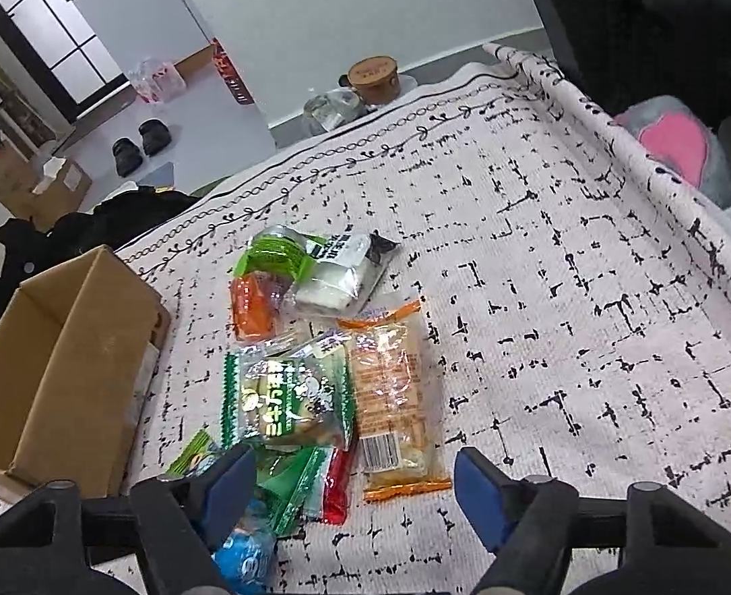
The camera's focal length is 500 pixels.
measured depth of the cracker pack near <395, 401> (mm) ... 258
depth of the spot at <177, 138> (mm) ... 1831
3D distance between the cracker pack near <395, 401> and the box near <57, 374> (mm) ... 234
the spot at <377, 89> distance from the spot at <177, 138> (mm) ... 987
range delta the spot at <377, 27> minus the spot at <262, 176> (mm) ... 763
the spot at <135, 285> vs the box near <57, 374> nearer camera ... box near <57, 374>
